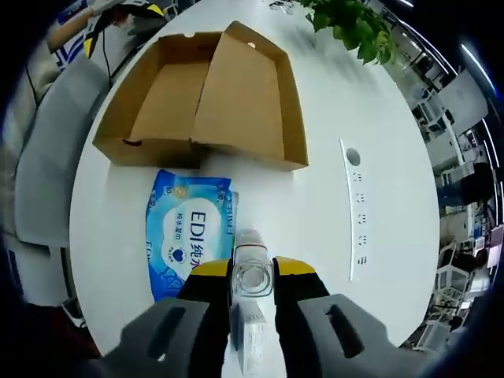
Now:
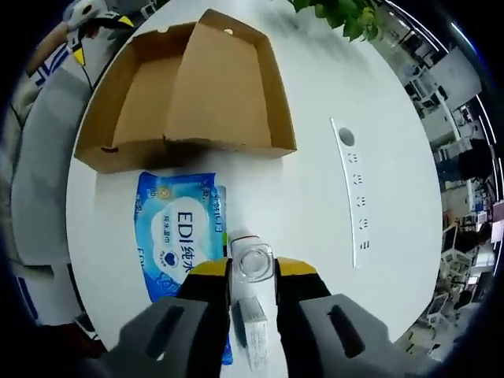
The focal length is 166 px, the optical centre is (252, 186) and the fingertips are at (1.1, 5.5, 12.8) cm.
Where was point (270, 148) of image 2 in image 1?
[283, 160]
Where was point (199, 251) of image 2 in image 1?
[208, 250]
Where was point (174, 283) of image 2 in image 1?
[178, 279]
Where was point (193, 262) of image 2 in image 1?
[200, 260]
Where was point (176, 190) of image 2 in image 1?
[193, 191]
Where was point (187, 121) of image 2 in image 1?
[213, 127]
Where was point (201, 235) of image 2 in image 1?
[212, 235]
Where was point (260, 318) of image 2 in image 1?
[258, 319]
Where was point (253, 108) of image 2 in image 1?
[272, 122]
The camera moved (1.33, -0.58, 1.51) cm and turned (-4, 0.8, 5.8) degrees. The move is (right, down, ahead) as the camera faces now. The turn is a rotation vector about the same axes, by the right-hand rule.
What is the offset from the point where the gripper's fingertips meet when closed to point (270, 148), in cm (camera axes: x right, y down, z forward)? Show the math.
Match in image 1: (283, 160)
Lens distortion: small
With the camera's turn undone = (283, 160) rotated by (4, -0.8, -5.8) degrees = (278, 145)
Disparity in x = 278 - 270 = 8 px, too small to triangulate
Depth by eye ≈ 19.7 cm
Right of the camera = (x - centre x) × depth / focal length = (270 - 252) × 19.7 / 166 = 2.1 cm
Down from the camera = (y - centre y) × depth / focal length = (148 - 186) × 19.7 / 166 = -4.5 cm
Offset = (right, down, depth) - fingertips = (2.1, -4.5, 19.7) - (1.1, 5.5, 12.8) = (1.0, -10.0, 6.9) cm
Would closing now pinch that exact spot? no
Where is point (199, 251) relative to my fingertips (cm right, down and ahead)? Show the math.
Match in image 1: (208, 250)
Lens distortion: too large to triangulate
Depth by eye ≈ 17.7 cm
Right of the camera ≈ -6.2 cm
Down from the camera ≈ 7.7 cm
Offset = (right, down, depth) - fingertips = (-6.2, 7.7, 17.7) - (1.1, 5.5, 12.8) = (-7.3, 2.2, 4.9) cm
Would closing now pinch that exact spot? no
